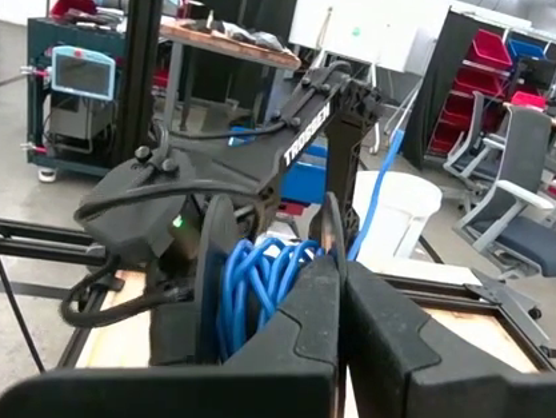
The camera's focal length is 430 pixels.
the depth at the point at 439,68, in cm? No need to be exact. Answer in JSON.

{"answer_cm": 430}

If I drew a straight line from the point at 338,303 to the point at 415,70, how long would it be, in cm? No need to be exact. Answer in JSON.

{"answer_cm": 543}

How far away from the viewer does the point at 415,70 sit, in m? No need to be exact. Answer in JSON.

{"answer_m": 4.99}

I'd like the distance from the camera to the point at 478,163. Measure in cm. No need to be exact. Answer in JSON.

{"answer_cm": 343}

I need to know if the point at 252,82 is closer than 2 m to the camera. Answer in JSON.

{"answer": false}

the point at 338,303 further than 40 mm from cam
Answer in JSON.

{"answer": true}

